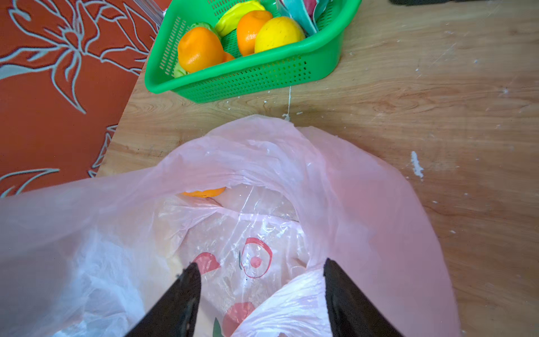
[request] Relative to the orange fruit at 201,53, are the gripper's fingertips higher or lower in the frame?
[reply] lower
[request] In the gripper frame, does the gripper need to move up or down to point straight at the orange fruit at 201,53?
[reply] up
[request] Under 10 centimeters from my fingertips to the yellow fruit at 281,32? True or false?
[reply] false
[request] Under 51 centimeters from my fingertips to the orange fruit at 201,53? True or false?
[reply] true
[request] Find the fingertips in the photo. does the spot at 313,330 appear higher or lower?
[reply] lower
